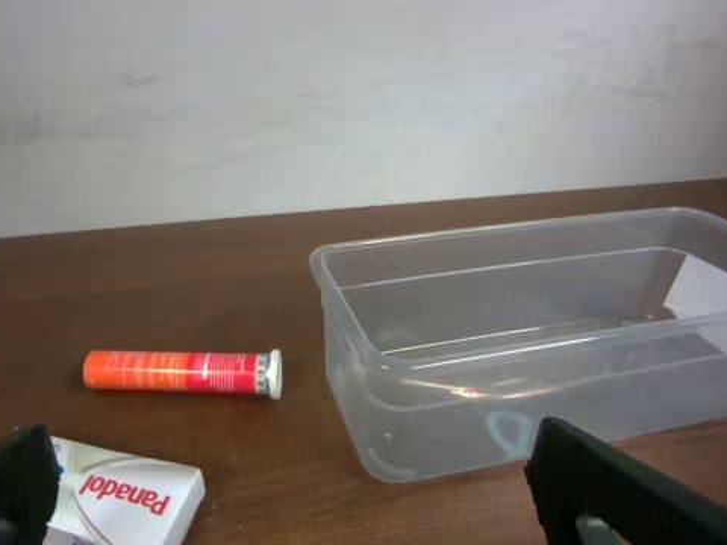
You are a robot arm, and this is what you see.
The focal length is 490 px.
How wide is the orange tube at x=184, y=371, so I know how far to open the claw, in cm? 2.7 centimeters.
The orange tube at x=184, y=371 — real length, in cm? 14.3 centimeters.
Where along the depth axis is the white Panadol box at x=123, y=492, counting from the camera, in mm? 251 millimeters.
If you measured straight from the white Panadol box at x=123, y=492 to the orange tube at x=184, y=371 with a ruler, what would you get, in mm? 102 millimeters.
